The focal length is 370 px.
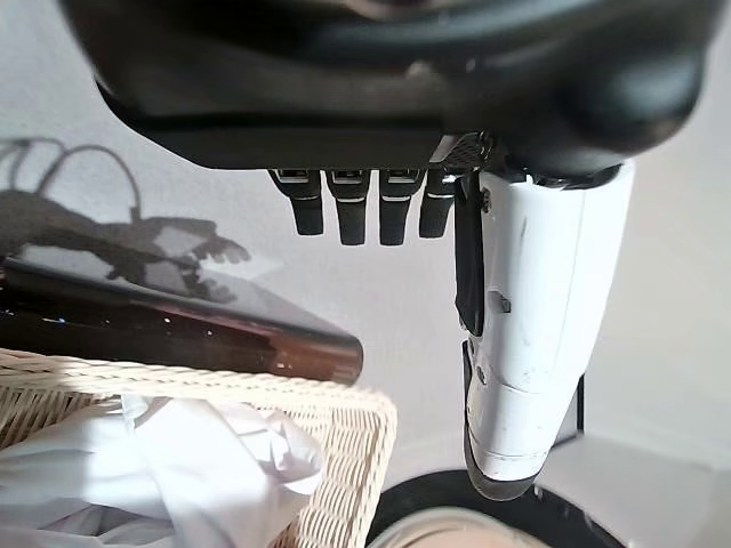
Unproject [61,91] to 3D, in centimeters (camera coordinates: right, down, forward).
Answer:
(-41.2, -23.0, 48.2)

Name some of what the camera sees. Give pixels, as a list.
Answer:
- dark brown box (173, 325)

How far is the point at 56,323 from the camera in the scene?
0.734 feet

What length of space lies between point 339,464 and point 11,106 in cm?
58.3

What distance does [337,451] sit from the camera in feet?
1.144

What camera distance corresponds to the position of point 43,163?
486 mm

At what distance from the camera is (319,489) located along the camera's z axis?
35.1 cm

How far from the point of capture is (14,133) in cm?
46.4

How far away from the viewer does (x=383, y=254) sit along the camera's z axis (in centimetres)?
83.3

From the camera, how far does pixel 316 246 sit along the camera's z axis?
0.736 m

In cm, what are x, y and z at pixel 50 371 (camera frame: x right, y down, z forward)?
(-16.1, 5.2, 18.3)

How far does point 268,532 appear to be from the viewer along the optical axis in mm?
230
